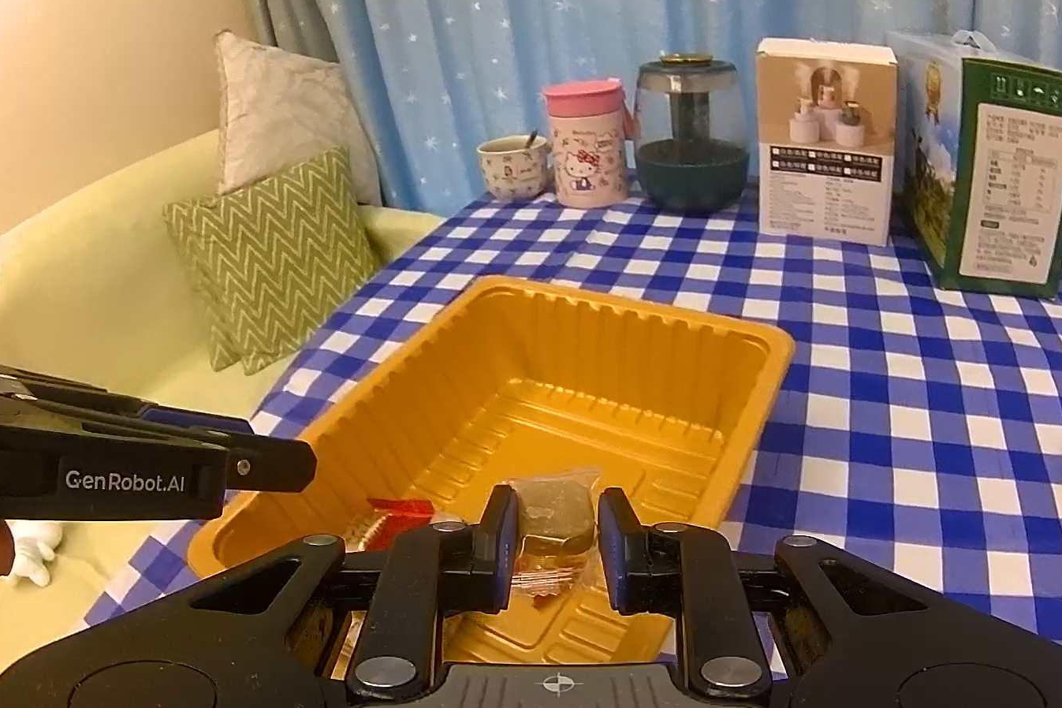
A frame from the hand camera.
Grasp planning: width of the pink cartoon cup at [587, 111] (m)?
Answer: 0.082 metres.
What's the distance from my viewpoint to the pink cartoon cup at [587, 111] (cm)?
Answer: 61.4 centimetres.
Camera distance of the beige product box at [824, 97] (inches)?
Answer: 18.2 inches.
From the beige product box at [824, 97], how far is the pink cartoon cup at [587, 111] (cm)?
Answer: 26.2 centimetres.
